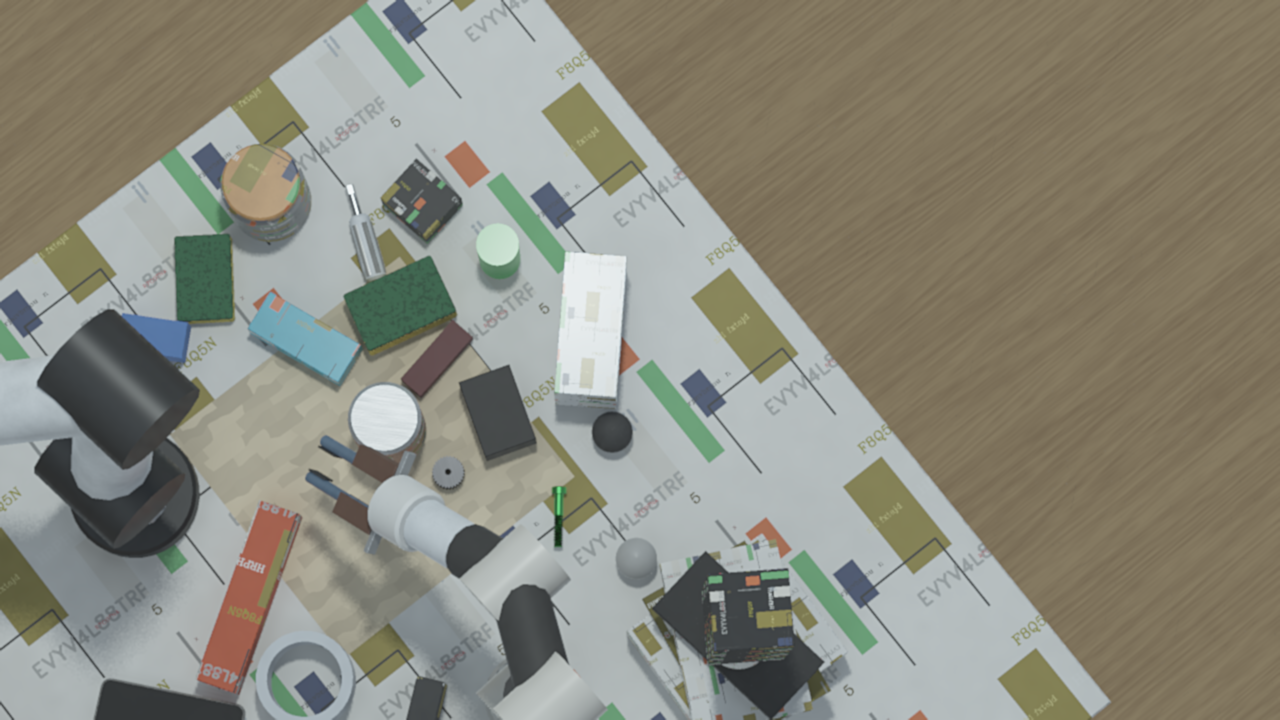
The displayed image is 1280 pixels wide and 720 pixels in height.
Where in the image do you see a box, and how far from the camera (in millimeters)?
[421,201], 3531 millimeters

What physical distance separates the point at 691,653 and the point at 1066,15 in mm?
1457

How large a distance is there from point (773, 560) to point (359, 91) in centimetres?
66.6

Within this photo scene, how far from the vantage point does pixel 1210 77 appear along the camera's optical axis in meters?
4.537

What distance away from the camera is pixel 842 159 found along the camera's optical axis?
14.814 feet

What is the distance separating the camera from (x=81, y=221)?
3566 millimetres

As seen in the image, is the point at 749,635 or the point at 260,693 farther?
the point at 260,693

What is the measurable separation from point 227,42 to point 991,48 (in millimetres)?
1013

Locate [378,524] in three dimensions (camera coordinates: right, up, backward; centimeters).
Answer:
(-25.0, -15.8, -327.4)

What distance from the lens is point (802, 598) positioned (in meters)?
3.460

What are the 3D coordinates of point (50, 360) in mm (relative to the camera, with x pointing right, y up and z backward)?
(-524, 0, -3041)

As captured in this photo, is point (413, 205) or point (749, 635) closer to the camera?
point (749, 635)

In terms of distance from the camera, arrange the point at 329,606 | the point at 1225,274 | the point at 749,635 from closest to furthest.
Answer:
the point at 749,635
the point at 329,606
the point at 1225,274

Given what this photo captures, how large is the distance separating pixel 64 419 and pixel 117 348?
85 millimetres

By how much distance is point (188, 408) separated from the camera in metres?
3.104

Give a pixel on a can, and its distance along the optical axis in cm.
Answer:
[387,420], 342.7 cm

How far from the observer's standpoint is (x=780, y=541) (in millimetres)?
3524

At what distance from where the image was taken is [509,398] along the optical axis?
11.492ft

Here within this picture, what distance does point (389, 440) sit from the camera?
11.235 feet
